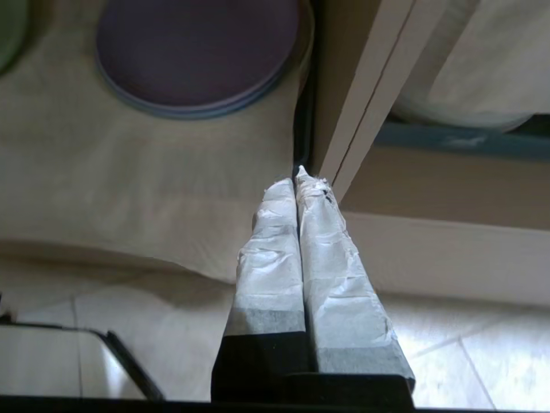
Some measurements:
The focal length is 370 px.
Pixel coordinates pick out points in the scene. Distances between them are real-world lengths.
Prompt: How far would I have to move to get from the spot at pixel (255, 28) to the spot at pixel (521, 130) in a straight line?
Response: Roughly 282 mm

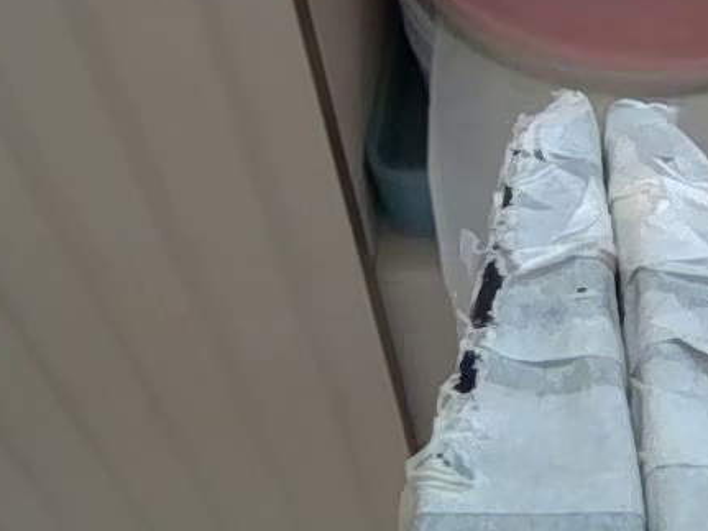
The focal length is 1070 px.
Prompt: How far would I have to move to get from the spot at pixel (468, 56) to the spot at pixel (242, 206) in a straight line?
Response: Roughly 114 mm

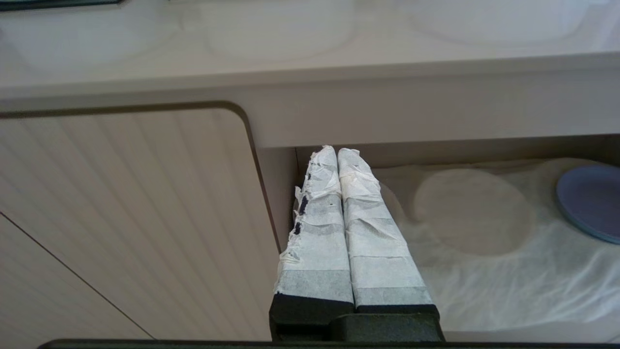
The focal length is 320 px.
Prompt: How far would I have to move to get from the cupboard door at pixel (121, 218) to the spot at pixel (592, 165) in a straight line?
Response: Roughly 923 mm

